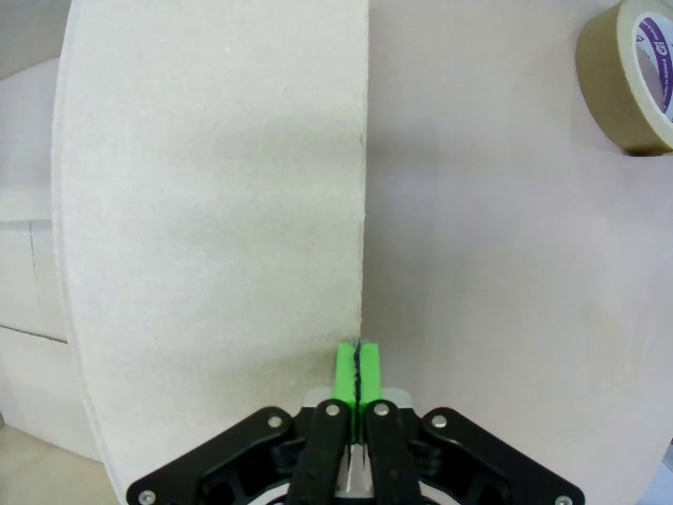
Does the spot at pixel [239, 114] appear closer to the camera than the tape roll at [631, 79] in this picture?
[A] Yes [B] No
[A]

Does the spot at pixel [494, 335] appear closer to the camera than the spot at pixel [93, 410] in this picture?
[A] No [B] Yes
[A]

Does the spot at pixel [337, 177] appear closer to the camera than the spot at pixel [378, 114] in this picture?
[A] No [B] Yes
[B]

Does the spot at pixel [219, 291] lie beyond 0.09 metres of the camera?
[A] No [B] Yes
[B]

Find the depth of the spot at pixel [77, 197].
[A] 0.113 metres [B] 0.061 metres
[A]

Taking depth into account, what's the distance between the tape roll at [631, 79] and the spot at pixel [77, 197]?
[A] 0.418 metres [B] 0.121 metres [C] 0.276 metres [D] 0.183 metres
[C]

